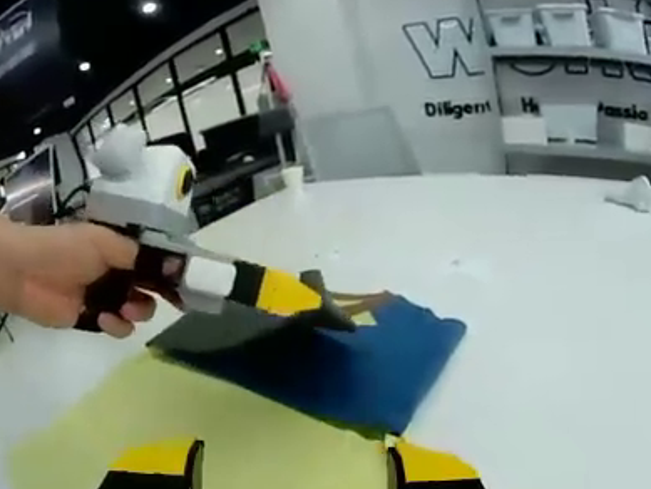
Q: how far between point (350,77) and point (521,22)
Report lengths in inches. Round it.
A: 52
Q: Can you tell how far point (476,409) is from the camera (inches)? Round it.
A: 9
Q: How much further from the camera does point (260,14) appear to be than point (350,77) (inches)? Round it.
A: 31
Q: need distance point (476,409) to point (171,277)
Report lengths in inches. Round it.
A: 10
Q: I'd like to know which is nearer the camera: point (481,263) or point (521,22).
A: point (481,263)
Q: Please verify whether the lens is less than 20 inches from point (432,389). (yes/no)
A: yes
